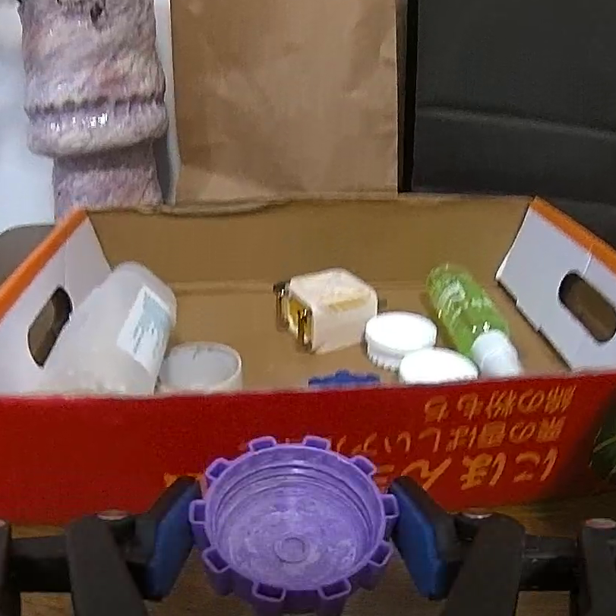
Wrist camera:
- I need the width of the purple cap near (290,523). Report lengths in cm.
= 4.8
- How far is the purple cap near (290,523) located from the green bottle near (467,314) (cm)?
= 21.5
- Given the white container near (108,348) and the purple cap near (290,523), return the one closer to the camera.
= purple cap
